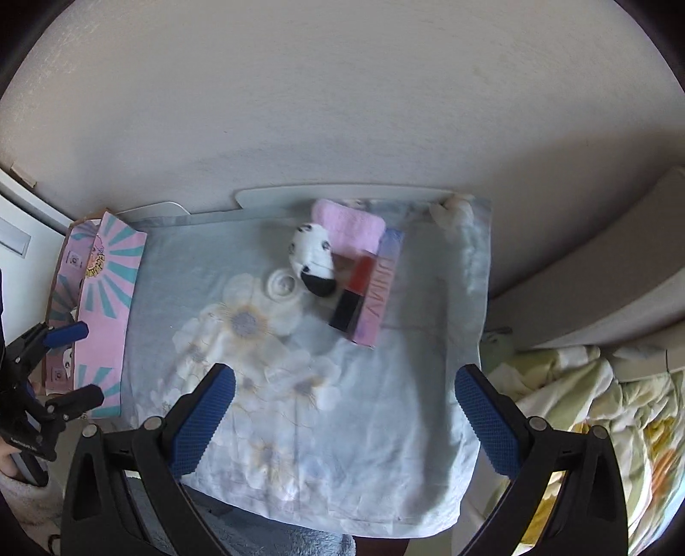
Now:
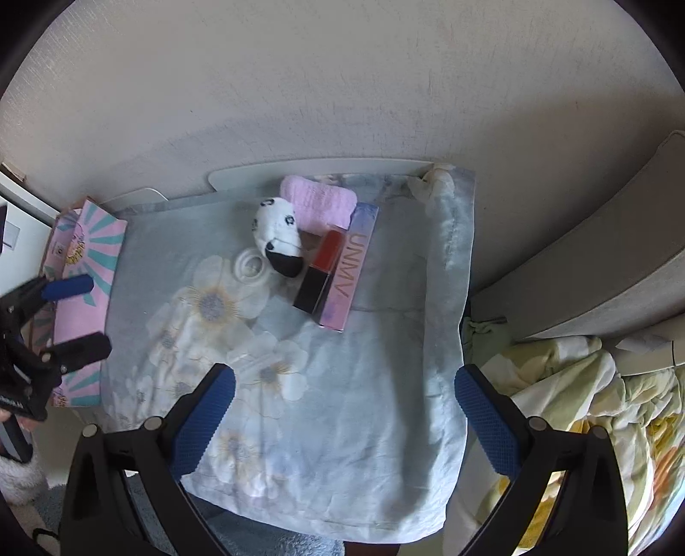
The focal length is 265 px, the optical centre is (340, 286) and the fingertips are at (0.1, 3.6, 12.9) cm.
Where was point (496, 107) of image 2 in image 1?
[516, 146]
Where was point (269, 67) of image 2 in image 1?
[309, 97]
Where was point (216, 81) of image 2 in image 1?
[253, 105]
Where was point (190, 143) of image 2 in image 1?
[219, 162]
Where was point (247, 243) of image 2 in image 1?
[279, 264]
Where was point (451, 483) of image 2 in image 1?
[466, 480]
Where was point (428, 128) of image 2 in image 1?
[452, 162]
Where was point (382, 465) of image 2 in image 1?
[406, 466]
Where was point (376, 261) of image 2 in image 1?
[402, 283]
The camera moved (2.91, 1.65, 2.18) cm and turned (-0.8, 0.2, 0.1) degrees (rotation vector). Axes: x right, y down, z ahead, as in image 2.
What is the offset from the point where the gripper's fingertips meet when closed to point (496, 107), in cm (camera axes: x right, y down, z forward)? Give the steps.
Same point in image 1: (516, 146)
Lens distortion: too large to triangulate
Depth by eye ≈ 14.6 cm
Right of the camera ≈ 12.3 cm
Down from the camera ≈ -14.1 cm
Offset = (right, down, depth) - fingertips = (12.3, -14.1, 14.6) - (0.1, 3.6, 12.9) = (12.2, -17.7, 1.7) cm
Would closing now pinch that exact spot? no
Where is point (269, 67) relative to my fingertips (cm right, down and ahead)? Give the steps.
Same point in image 1: (309, 97)
Lens distortion: too large to triangulate
Depth by eye ≈ 14.4 cm
Right of the camera ≈ -5.4 cm
Down from the camera ≈ -16.7 cm
Offset = (right, down, depth) - fingertips = (-5.4, -16.7, 14.4) - (0.1, 3.6, 12.9) = (-5.5, -20.3, 1.5) cm
Would closing now pinch that exact spot? no
